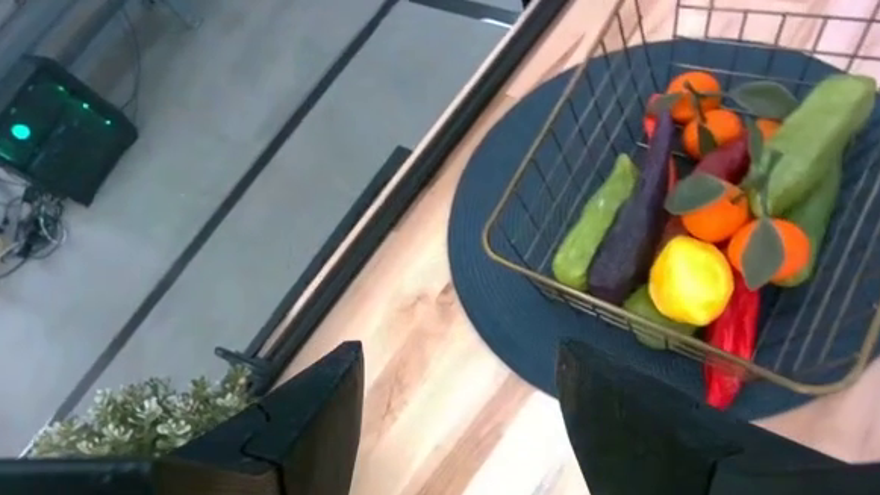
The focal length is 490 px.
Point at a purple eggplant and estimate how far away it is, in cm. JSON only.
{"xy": [626, 252], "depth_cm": 37.7}
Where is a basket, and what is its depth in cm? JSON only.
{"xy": [824, 327], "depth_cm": 35.5}
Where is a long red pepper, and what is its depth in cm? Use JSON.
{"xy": [733, 330], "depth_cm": 34.5}
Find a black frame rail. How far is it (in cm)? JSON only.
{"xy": [276, 345], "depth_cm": 52.8}
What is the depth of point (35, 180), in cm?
216.9
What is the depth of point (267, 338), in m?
0.54
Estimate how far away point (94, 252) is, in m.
2.19
